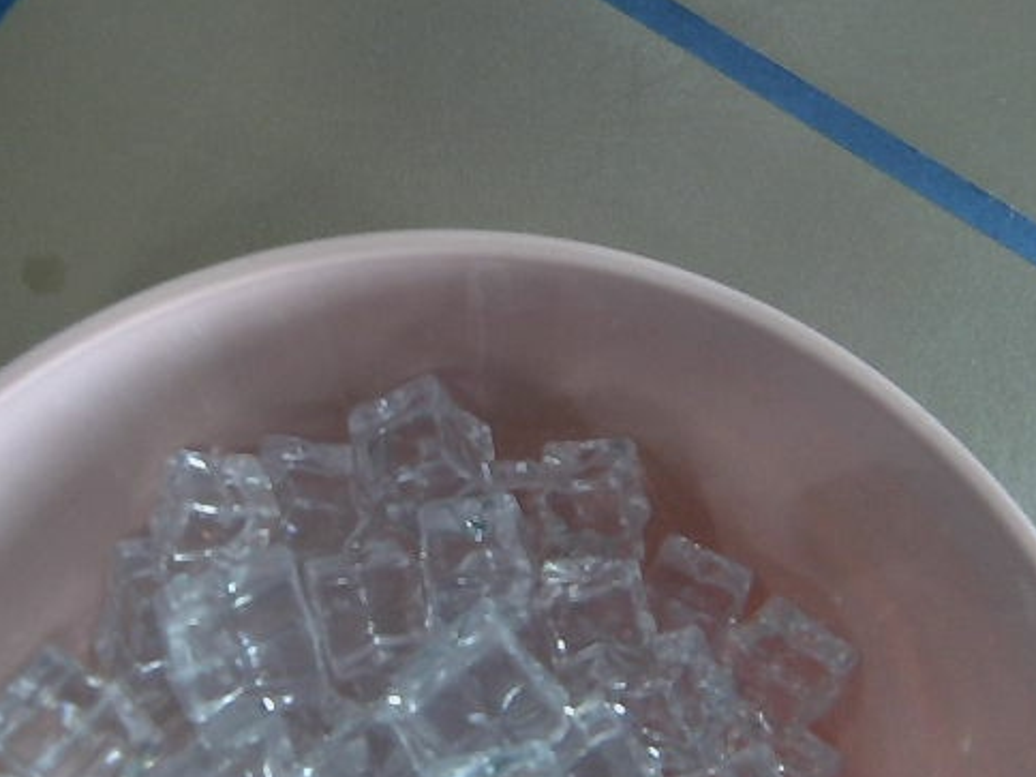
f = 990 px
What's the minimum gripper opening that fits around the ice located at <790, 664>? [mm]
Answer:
I'd estimate 21 millimeters.
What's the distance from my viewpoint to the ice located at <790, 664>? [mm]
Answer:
Depth: 190 millimeters.
